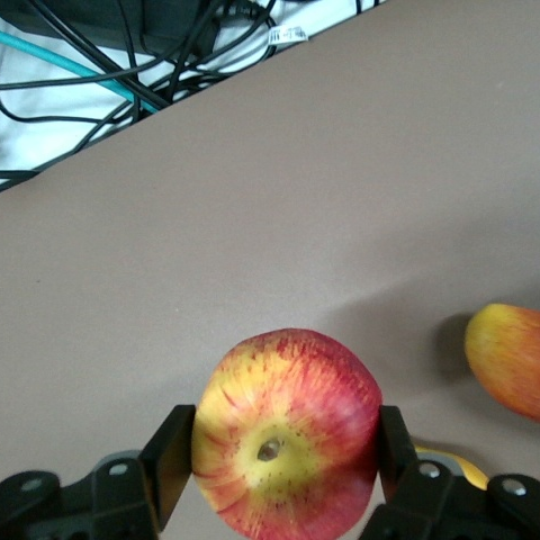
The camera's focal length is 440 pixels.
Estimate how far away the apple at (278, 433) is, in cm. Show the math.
True span ≈ 6.0 cm
Endpoints: (192, 429), (376, 439)
Span in pixels = √((376 − 192)² + (439 − 429)²) = 184 px
Distance = focal length × true span / span in pixels = 440 × 6.0 / 184 = 14.3 cm
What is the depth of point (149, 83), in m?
0.339
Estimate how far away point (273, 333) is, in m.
0.161
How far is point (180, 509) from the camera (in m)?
0.317
